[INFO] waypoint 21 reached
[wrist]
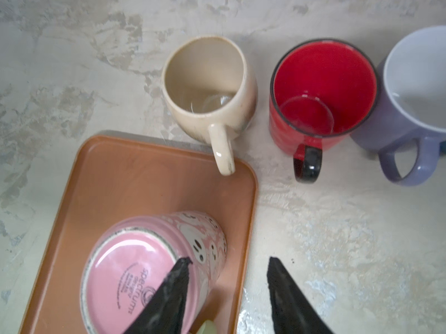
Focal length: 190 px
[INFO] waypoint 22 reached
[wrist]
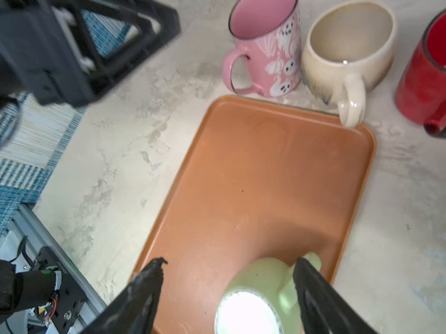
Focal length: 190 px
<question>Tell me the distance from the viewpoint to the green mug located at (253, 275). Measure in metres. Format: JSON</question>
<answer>{"result_m": 0.177}</answer>
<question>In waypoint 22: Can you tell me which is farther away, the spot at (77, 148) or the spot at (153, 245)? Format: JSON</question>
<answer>{"result": "spot at (77, 148)"}</answer>
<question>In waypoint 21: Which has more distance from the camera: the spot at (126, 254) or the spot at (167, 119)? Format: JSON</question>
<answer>{"result": "spot at (167, 119)"}</answer>
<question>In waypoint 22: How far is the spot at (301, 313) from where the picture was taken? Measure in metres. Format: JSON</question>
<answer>{"result_m": 0.086}</answer>
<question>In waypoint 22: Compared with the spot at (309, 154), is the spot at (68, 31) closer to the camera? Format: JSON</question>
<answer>{"result": true}</answer>
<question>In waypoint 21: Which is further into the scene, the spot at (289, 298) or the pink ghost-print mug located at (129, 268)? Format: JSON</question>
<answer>{"result": "pink ghost-print mug located at (129, 268)"}</answer>
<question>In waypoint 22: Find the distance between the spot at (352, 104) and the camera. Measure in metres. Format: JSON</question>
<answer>{"result_m": 0.193}</answer>
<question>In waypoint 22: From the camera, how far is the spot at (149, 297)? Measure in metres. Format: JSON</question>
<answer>{"result_m": 0.081}</answer>
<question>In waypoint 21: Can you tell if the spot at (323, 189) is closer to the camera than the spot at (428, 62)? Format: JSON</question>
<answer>{"result": false}</answer>
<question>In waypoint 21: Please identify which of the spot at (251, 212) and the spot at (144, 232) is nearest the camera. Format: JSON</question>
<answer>{"result": "spot at (144, 232)"}</answer>
